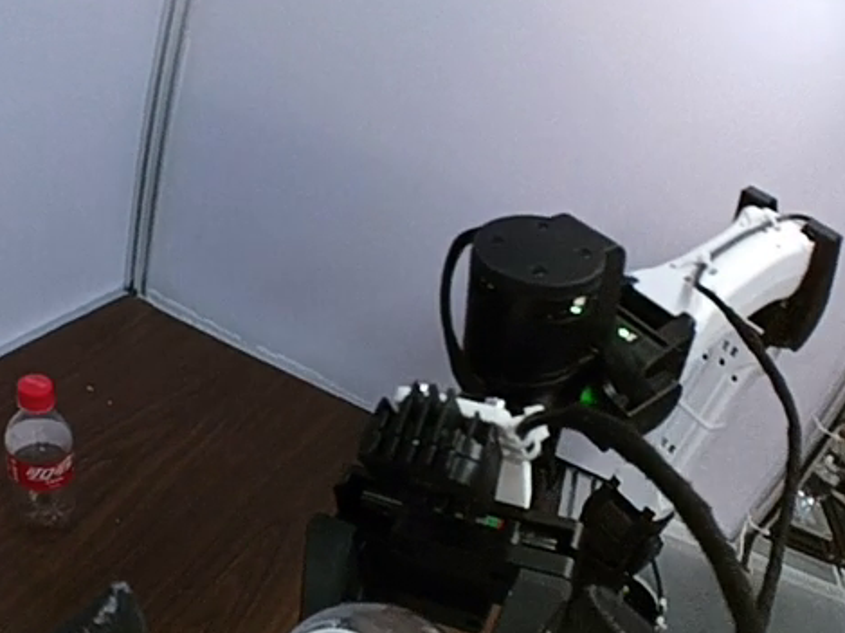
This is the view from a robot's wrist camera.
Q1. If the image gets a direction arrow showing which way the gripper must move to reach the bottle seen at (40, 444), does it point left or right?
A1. Left

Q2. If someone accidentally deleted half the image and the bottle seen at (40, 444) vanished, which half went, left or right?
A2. Left

